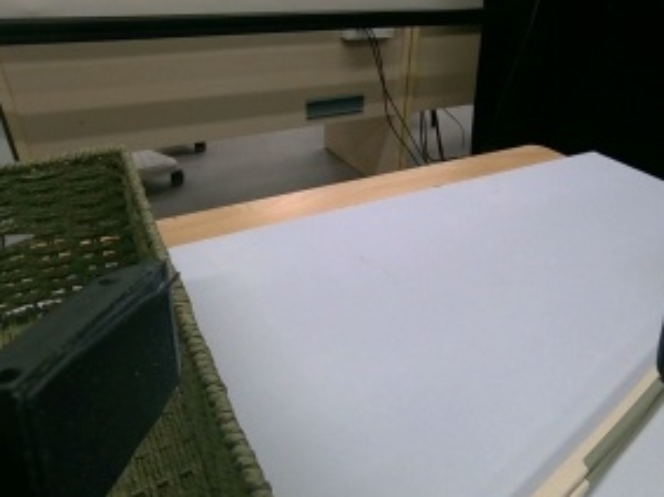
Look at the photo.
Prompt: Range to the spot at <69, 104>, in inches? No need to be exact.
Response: Approximately 53 inches.

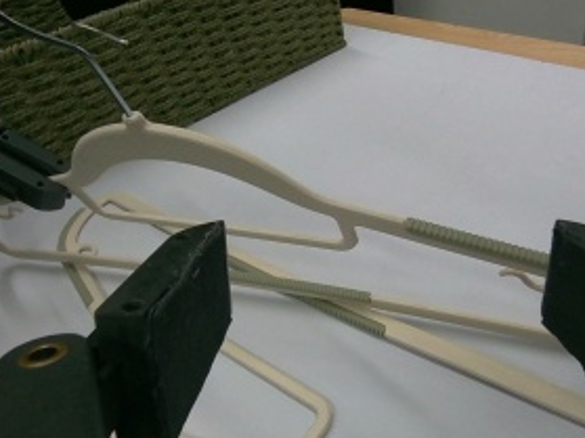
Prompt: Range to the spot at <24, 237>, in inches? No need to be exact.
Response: Approximately 15 inches.

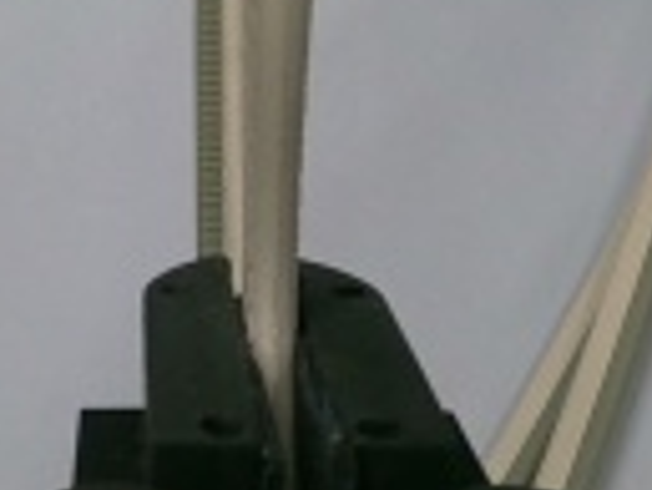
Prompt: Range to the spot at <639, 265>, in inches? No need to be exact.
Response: Approximately 12 inches.

